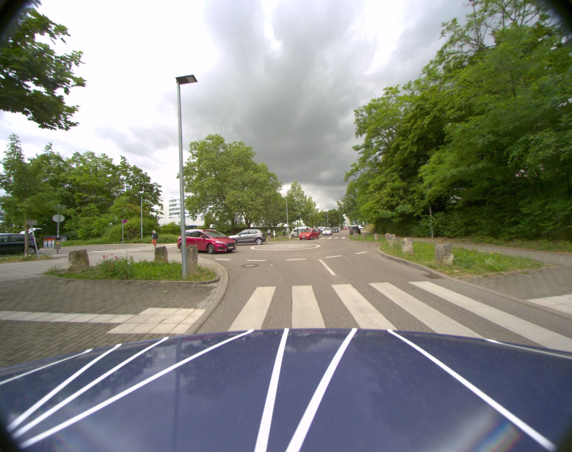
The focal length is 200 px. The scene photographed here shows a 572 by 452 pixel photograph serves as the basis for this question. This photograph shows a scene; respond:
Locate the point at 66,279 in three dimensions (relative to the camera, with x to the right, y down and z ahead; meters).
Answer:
(-6.56, 1.54, 5.98)

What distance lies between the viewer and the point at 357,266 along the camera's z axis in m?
7.79

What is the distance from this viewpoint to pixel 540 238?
8424 mm

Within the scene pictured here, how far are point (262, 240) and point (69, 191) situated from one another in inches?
1439

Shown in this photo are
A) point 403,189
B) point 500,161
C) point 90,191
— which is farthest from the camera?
point 90,191

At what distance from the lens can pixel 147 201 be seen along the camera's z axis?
3401cm

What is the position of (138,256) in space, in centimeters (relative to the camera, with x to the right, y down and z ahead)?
(-964, 182, 1299)

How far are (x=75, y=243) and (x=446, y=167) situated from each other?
1802 inches

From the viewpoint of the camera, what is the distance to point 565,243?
7.66 meters

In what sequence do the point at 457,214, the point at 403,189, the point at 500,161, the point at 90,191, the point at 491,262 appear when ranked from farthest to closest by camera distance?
1. the point at 90,191
2. the point at 403,189
3. the point at 457,214
4. the point at 500,161
5. the point at 491,262

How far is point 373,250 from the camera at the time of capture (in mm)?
12555

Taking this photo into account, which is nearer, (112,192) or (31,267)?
(31,267)

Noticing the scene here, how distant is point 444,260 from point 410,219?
47.9ft

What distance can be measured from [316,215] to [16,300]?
46885 millimetres

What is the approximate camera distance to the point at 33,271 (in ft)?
26.2

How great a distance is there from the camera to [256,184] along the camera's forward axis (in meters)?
36.5

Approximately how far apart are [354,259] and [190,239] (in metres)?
10.9

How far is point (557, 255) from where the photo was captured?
6730 mm

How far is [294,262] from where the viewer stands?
9496 millimetres

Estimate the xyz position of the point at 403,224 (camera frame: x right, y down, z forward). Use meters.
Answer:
(11.31, -0.37, 19.48)

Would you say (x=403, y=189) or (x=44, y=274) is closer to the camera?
(x=44, y=274)

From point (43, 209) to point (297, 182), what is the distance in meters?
29.0

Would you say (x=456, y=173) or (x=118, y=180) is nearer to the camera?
(x=456, y=173)
